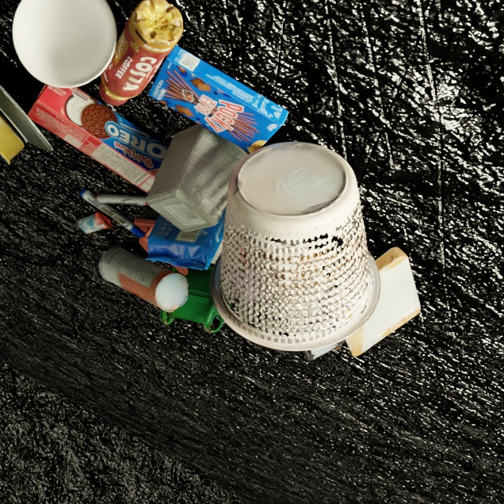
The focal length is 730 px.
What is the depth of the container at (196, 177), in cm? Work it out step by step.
Edges: (216, 134), (175, 226)
Physical size across the line of sight ≈ 13.5 cm
Size in the image = sqrt((216 - 175)^2 + (226 - 134)^2) = 101 px
Distance = focal length * physical size / size in the image = 730 * 13.5 / 101 = 97.6 cm
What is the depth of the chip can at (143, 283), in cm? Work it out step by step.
Edges: (101, 257), (186, 300)
Physical size across the line of sight ≈ 17.6 cm
Size in the image = sqrt((186 - 101)^2 + (300 - 257)^2) = 95 px
Distance = focal length * physical size / size in the image = 730 * 17.6 / 95 = 135.2 cm
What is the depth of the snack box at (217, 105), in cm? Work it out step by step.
Edges: (159, 68), (273, 134)
Physical size across the line of sight ≈ 15.9 cm
Size in the image = sqrt((273 - 159)^2 + (134 - 68)^2) = 132 px
Distance = focal length * physical size / size in the image = 730 * 15.9 / 132 = 87.9 cm
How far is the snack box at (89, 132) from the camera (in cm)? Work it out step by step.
Edges: (40, 94), (158, 170)
Physical size across the line of sight ≈ 19.8 cm
Size in the image = sqrt((158 - 40)^2 + (170 - 94)^2) = 140 px
Distance = focal length * physical size / size in the image = 730 * 19.8 / 140 = 103.2 cm
